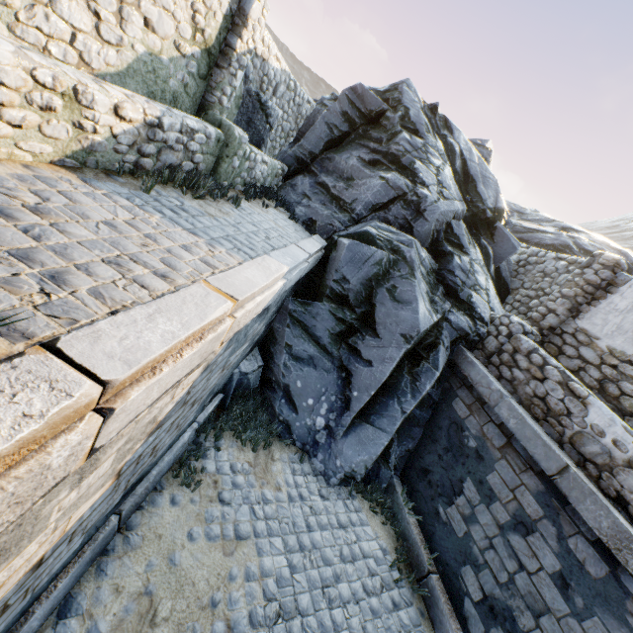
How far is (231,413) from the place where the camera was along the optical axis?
6160 mm

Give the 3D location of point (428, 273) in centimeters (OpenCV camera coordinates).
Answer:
(262, -100, 738)

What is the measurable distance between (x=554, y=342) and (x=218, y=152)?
7.87m

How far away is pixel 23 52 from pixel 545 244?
17824 millimetres

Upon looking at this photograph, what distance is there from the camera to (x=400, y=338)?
6531 millimetres

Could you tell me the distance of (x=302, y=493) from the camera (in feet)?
19.0

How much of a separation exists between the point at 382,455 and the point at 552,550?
3103mm

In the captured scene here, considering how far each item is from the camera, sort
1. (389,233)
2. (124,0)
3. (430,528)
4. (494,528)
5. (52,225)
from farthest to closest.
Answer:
(389,233) > (430,528) > (494,528) > (124,0) > (52,225)

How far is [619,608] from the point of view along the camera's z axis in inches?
155

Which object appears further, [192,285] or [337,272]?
[337,272]

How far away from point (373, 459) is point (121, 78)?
24.6ft

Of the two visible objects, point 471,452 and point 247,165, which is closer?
point 471,452

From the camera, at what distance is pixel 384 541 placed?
5941mm

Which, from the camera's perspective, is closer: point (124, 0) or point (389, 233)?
point (124, 0)

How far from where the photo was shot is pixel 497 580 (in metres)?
4.93

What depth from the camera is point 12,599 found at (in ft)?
7.30

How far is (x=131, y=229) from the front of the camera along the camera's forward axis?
123 inches

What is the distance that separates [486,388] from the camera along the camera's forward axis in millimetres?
6363

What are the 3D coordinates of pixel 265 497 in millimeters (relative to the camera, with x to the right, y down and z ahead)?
(-860, 3048, 5344)

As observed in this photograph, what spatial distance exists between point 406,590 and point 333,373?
3.90m

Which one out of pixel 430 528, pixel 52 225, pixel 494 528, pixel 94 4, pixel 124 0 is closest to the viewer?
pixel 52 225

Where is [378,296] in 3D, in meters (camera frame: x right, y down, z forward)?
(1.33, -0.43, 6.79)

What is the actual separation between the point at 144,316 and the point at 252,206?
5.46 meters
